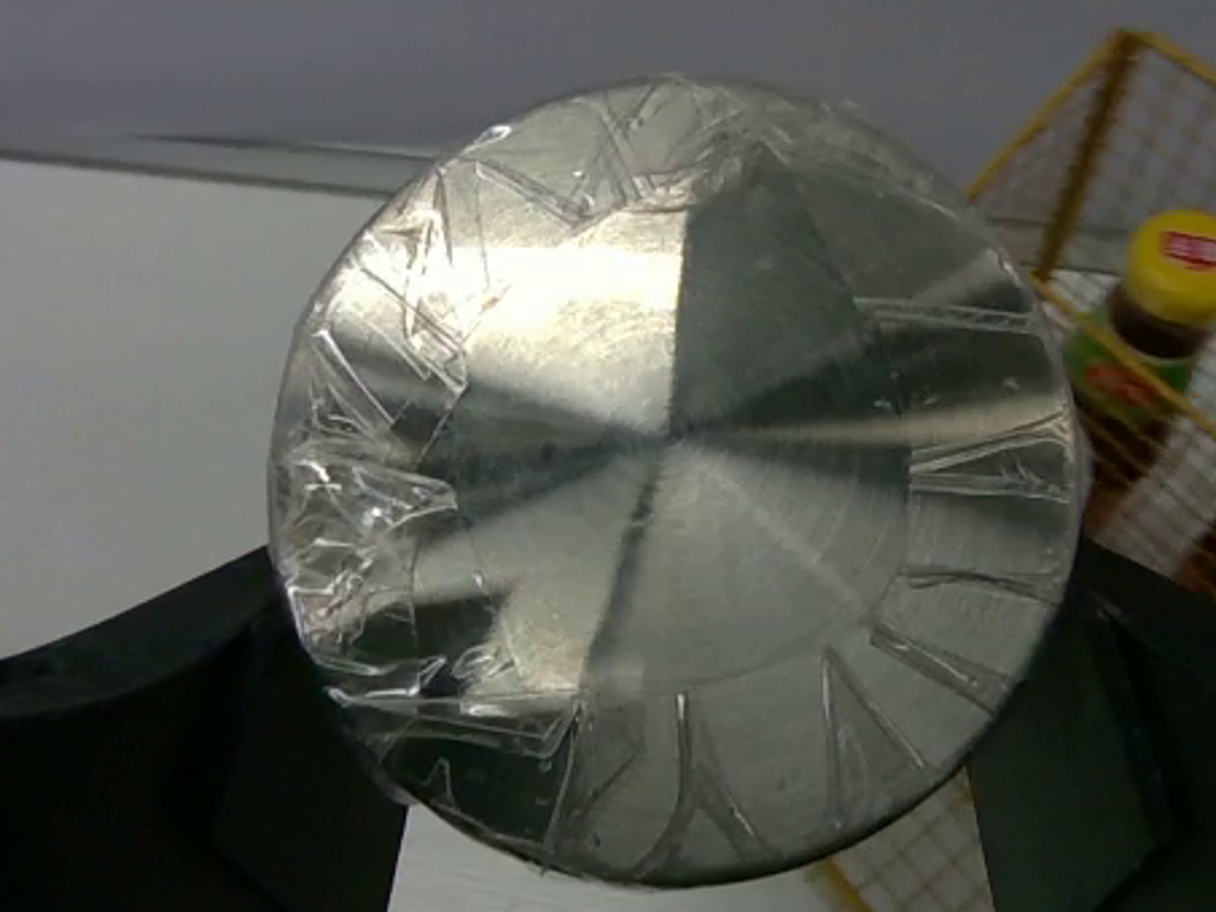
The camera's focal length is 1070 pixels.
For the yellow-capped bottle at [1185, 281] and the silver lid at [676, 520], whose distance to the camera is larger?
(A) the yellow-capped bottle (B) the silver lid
A
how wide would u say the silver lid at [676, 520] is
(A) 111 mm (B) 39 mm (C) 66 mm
C
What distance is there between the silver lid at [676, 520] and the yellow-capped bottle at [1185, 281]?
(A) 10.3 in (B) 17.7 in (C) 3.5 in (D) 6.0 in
A
